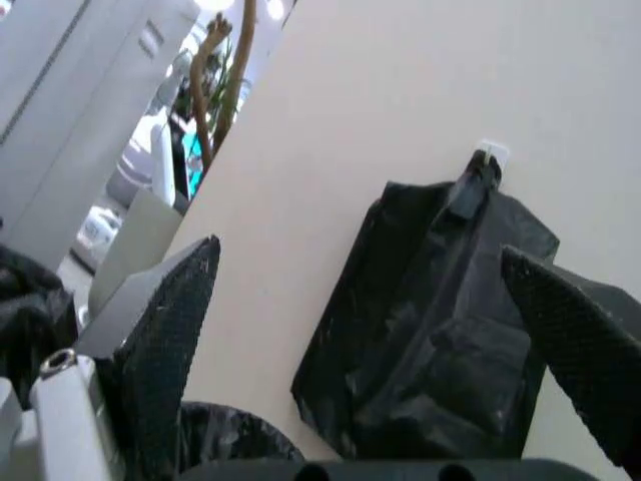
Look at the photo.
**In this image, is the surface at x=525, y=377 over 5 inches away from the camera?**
yes

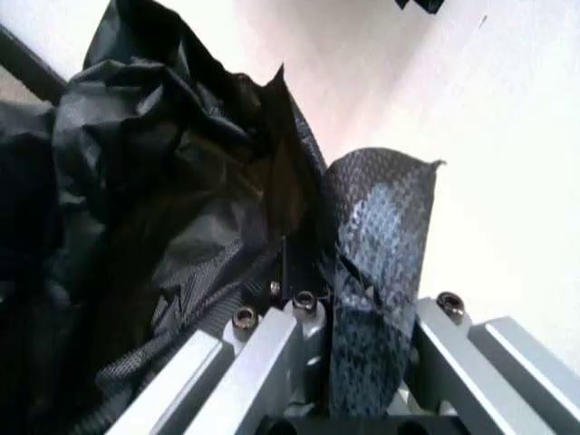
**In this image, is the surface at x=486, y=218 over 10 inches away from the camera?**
yes

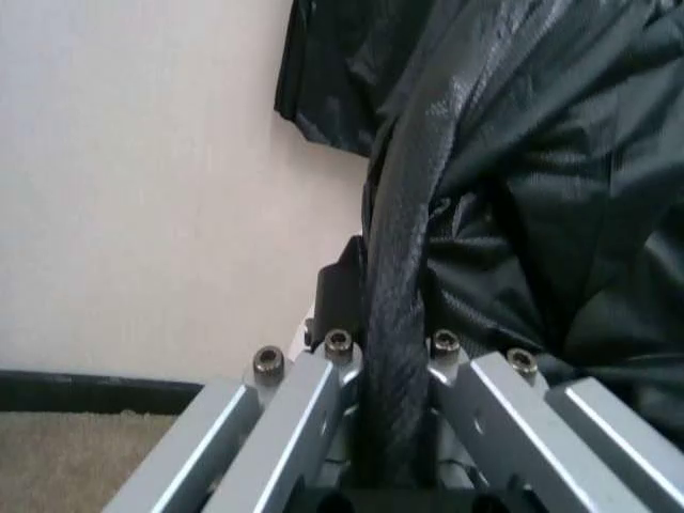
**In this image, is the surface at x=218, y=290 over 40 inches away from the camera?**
no

